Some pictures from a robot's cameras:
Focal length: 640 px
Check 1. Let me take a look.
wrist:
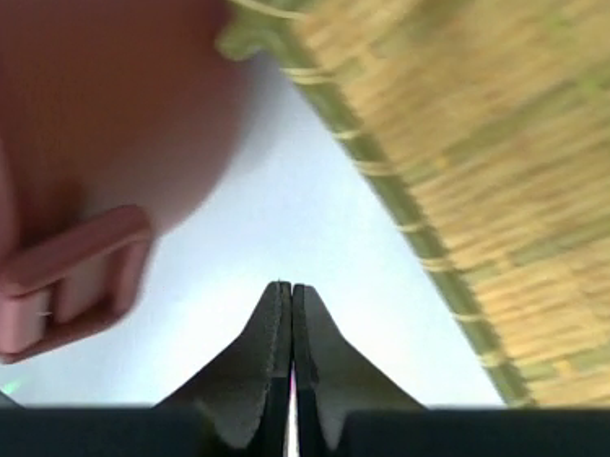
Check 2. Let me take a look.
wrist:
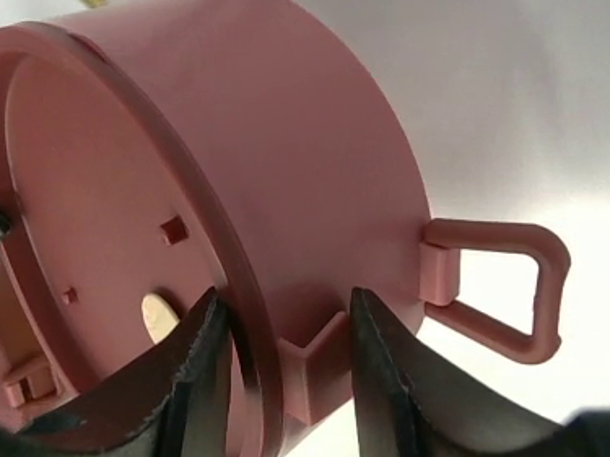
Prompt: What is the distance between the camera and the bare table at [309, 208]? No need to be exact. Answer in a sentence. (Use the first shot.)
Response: Relative to the camera, the bare table at [309, 208] sits at a depth of 21 cm.

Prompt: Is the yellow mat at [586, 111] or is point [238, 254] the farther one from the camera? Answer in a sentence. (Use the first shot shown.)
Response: Out of the yellow mat at [586, 111] and point [238, 254], the one further from the camera is point [238, 254].

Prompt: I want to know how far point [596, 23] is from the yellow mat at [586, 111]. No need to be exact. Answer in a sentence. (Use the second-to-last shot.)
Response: The vector from point [596, 23] to the yellow mat at [586, 111] has a length of 2 cm.

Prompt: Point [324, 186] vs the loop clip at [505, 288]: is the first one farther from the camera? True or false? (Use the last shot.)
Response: false

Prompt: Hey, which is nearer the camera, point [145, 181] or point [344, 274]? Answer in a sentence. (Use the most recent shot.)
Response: Looking at point [145, 181] and point [344, 274], the camera sits closer to point [344, 274].

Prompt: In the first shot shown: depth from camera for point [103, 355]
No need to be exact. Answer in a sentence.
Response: Measured from the camera, point [103, 355] is 32 cm away.

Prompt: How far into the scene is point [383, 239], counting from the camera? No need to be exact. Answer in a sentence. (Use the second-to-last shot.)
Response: The distance from the camera to point [383, 239] is 20 cm.

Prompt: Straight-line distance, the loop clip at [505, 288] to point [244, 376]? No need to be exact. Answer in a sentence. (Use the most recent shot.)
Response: The loop clip at [505, 288] and point [244, 376] are 16 cm apart.

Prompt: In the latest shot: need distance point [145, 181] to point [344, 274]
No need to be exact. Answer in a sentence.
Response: Going straight from point [145, 181] to point [344, 274] covers 6 cm.

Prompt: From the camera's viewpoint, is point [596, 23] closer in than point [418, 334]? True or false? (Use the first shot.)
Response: true

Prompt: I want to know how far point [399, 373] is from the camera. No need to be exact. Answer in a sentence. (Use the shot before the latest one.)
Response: By my estimate, point [399, 373] is 22 cm from the camera.

